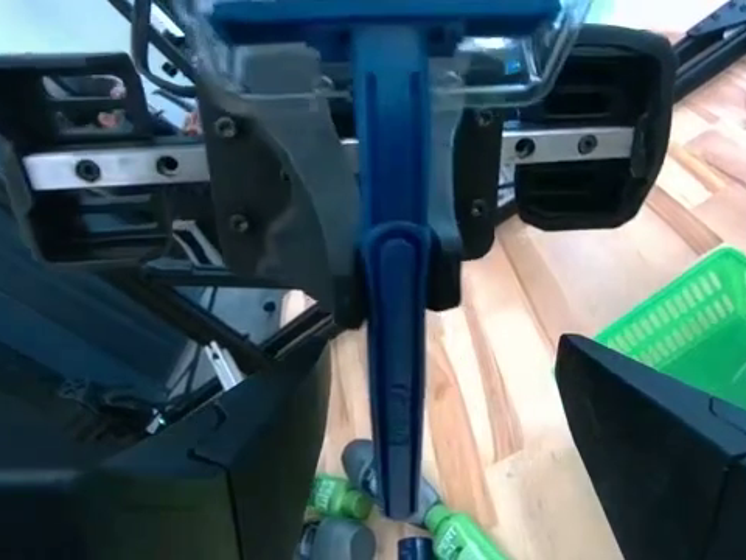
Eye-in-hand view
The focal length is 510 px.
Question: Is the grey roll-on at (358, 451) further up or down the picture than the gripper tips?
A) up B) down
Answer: B)

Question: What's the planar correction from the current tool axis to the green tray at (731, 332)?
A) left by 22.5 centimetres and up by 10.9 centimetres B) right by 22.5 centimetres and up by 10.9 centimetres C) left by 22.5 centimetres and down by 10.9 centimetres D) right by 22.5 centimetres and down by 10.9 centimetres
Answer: D)

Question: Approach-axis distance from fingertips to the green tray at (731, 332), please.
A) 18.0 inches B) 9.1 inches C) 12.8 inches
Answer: B)

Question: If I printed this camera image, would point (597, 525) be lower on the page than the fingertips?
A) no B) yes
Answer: B)

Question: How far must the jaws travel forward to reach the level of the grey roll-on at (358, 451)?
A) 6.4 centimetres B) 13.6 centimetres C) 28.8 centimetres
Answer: C)

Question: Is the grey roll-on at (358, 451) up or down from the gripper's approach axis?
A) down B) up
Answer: A)

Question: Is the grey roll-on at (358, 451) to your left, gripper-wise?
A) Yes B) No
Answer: A)

